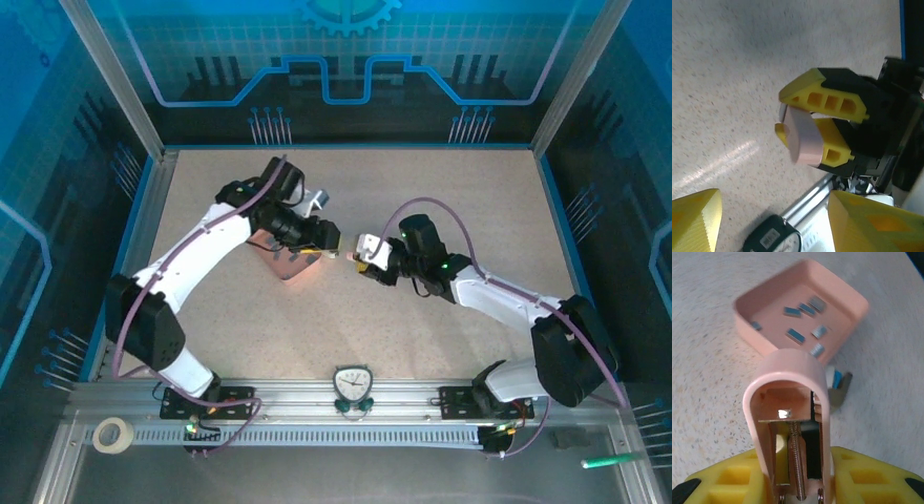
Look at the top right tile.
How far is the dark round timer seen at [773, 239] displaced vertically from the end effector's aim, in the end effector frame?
Down by 229 mm

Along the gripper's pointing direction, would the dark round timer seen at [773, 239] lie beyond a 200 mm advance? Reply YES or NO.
NO

